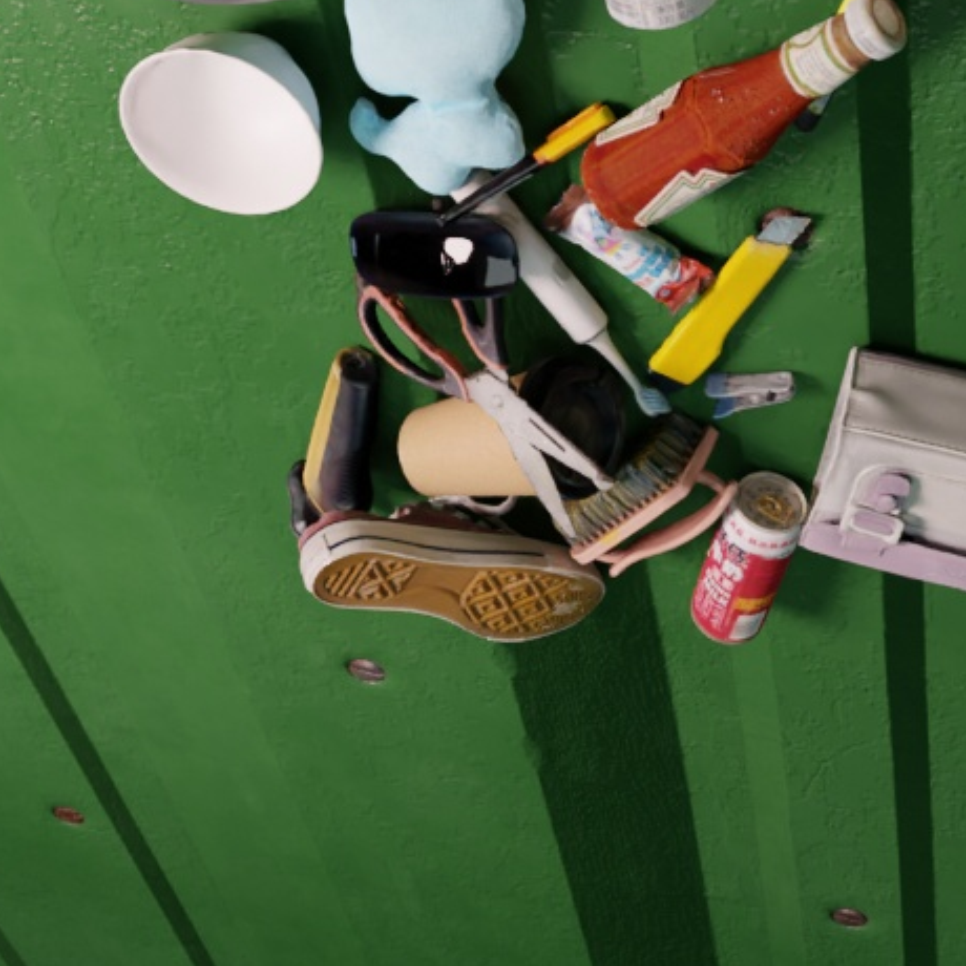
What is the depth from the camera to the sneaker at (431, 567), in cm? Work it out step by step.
Opposite edges: (299, 540), (598, 604)
Actual span parallel to the image plane ≈ 21.2 cm
Apparent span = √((598 − 299)² + (604 − 540)²) = 306 px
Focal length ≈ 1930 px
Depth = focal length × actual span ÷ apparent span = 1930 × 21.2 ÷ 306 = 133.7 cm
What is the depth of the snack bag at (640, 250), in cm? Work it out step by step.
Opposite edges: (559, 201), (699, 295)
Actual span parallel to the image plane ≈ 10.0 cm
Apparent span = √((699 − 559)² + (295 − 201)²) = 169 px
Depth = focal length × actual span ÷ apparent span = 1930 × 10.0 ÷ 169 = 114.2 cm
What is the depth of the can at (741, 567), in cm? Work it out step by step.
Opposite edges: (782, 474), (713, 641)
Actual span parallel to the image plane ≈ 12.2 cm
Apparent span = √((782 − 713)² + (641 − 474)²) = 181 px
Depth = focal length × actual span ÷ apparent span = 1930 × 12.2 ÷ 181 = 130.1 cm
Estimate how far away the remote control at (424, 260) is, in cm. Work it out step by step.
Opposite edges: (351, 250), (518, 259)
Actual span parallel to the image plane ≈ 10.0 cm
Apparent span = √((518 − 351)² + (259 − 250)²) = 167 px
Depth = focal length × actual span ÷ apparent span = 1930 × 10.0 ÷ 167 = 115.6 cm
